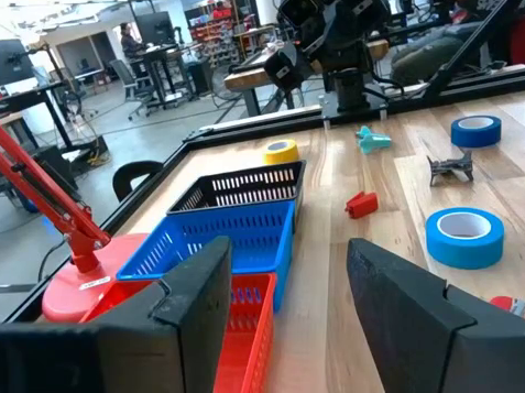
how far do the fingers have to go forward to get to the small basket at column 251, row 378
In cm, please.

Still 6.1 centimetres.

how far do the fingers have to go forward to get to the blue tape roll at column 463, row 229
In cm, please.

Still 20.4 centimetres.

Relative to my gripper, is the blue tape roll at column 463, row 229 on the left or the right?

That's right.

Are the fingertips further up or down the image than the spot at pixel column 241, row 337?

In the image, the fingertips appear further up.

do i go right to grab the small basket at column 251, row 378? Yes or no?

no

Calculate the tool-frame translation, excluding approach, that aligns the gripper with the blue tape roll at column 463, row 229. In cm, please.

Go 17.8 centimetres to the right and 8.4 centimetres down.

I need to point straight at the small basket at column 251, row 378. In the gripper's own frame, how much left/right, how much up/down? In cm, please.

Aligning the claw with the small basket at column 251, row 378 in the gripper's frame takes 1.6 centimetres to the left and 11.3 centimetres down.

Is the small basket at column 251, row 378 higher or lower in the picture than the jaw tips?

In the picture, the small basket at column 251, row 378 appears lower than the jaw tips.

